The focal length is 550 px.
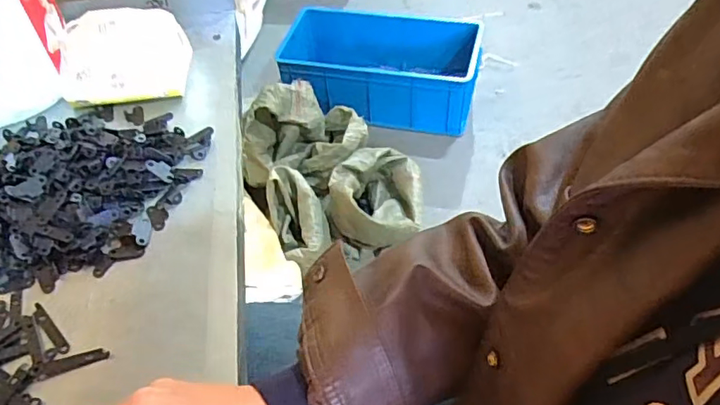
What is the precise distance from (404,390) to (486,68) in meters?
1.727

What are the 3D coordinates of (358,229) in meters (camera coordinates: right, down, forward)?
(-0.003, 0.065, 1.309)

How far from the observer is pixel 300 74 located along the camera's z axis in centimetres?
161.3

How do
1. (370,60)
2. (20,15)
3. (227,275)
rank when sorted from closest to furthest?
(227,275)
(20,15)
(370,60)

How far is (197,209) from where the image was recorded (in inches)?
18.96

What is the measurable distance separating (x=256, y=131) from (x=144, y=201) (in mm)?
977

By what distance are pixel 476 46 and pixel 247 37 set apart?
2.905ft

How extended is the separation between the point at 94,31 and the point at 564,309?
1.673 ft

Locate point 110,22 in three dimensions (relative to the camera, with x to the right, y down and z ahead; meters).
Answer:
(-0.242, -0.175, 0.536)

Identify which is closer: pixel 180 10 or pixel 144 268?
pixel 144 268

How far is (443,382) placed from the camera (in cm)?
32.5

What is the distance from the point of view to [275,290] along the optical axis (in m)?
1.244

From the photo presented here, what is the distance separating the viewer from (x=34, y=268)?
0.441m

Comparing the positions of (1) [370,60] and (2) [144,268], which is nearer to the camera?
(2) [144,268]

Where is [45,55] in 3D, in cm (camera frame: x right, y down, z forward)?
(-32.2, -15.0, 56.1)

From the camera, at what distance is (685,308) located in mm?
208

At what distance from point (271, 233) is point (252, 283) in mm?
168

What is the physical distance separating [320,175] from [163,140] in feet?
3.262

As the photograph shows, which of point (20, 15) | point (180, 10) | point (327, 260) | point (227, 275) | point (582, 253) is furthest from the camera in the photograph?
point (180, 10)

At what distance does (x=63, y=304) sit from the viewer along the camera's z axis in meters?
0.420

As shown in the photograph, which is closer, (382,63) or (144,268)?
(144,268)

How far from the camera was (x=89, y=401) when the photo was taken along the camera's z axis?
0.368m

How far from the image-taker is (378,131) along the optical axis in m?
1.725
